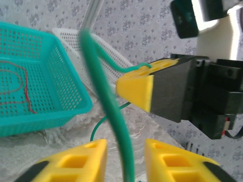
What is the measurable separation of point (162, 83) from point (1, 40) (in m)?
0.52

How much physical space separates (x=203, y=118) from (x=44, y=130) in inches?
14.18

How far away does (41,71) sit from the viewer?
1.666 ft

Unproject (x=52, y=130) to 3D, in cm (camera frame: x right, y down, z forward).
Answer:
(-18.1, 10.0, 37.6)

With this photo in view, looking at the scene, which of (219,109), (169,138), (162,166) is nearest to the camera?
(162,166)

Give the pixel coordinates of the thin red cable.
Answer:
(26, 91)

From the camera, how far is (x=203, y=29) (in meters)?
0.14

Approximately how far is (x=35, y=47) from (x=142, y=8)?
43.8 cm

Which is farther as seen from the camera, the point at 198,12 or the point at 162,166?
the point at 198,12

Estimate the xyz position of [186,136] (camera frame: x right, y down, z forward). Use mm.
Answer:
(281, 199, 659)

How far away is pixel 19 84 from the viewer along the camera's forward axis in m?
0.42

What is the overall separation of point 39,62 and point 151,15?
47.0 cm

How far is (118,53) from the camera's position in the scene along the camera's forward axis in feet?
2.33

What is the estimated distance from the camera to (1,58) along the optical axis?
45.6cm

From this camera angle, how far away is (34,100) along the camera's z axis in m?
0.41

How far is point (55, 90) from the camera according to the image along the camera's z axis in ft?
1.52

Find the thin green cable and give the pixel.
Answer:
(114, 114)

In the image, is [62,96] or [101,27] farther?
[101,27]

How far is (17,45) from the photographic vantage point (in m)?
0.47
